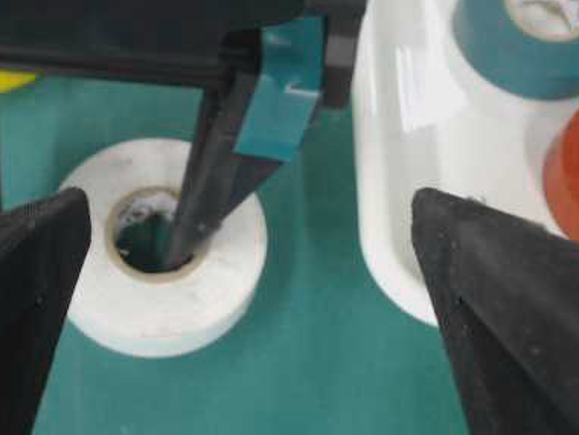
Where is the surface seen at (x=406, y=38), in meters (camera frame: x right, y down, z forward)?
(0.048, -0.074, 0.409)

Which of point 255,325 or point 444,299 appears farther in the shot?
point 255,325

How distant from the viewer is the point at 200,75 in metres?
0.26

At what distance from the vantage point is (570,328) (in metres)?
0.09

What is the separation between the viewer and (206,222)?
0.982 ft

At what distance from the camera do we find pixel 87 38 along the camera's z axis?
0.662 feet

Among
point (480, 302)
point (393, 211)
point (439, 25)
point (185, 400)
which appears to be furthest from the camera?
point (439, 25)

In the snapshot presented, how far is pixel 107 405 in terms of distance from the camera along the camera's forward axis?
0.33 metres

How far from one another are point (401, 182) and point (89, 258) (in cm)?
12.2

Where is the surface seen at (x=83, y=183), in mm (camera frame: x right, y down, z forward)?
(-71, -12, 341)

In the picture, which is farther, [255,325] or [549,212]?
[549,212]

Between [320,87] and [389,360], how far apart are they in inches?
5.05

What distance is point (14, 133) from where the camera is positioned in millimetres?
366

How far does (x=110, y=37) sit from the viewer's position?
20.2cm

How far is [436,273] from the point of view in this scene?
0.14m

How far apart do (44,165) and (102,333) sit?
7.3cm

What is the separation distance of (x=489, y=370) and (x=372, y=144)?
21.4cm

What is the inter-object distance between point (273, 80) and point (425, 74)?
16.8cm

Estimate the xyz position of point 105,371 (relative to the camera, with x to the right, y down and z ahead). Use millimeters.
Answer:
(-61, 51, 330)

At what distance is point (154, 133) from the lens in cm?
37.4

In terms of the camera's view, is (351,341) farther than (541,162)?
No

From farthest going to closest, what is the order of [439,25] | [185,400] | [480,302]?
1. [439,25]
2. [185,400]
3. [480,302]

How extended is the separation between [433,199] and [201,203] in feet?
0.50
